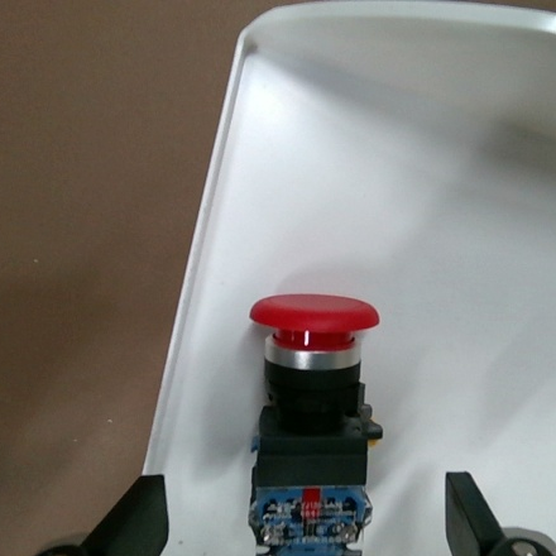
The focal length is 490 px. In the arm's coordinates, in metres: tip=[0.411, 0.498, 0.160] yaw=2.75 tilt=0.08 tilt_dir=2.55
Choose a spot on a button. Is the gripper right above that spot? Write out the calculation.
Button: at (311, 423)
Going straight down, the gripper lands at: (305, 483)
Offset right in the picture ≈ 0.002 m
Offset up in the picture ≈ 0.024 m
Picture right, in the arm's axes = (cos(yaw), sin(yaw)) = (cos(2.75), sin(2.75)) = (-0.924, 0.382)
Picture up, in the arm's axes = (-sin(yaw), cos(yaw)) = (-0.382, -0.924)
Move = offset right * picture right + offset up * picture up = 0.002 * (-0.924, 0.382) + 0.024 * (-0.382, -0.924) = (-0.011, -0.021) m
New position = tip + move = (0.411, 0.498) + (-0.011, -0.021) = (0.400, 0.477) m
Length of the move = sqrt((-0.011)^2 + (-0.021)^2) = 0.024 m
Lined up (within 0.02 m)? 0.024 >= 0.02, so no
